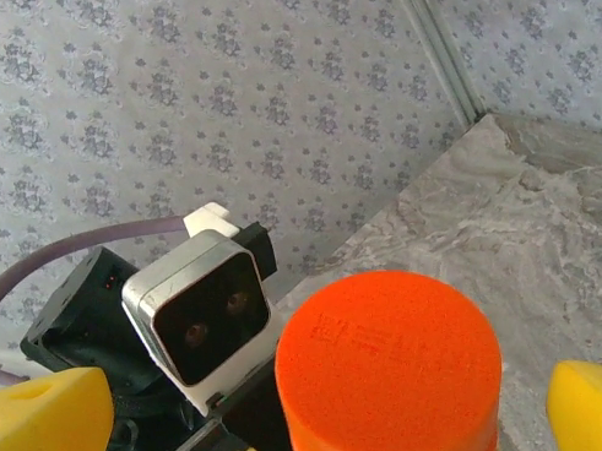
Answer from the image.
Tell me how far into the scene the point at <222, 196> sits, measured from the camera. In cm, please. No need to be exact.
77 centimetres.

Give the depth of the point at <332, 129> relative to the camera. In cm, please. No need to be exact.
80 centimetres.

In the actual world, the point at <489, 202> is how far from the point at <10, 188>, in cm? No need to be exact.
66 centimetres.

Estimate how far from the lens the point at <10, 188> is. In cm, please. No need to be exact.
65 centimetres.

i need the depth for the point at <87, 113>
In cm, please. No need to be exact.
65 centimetres.

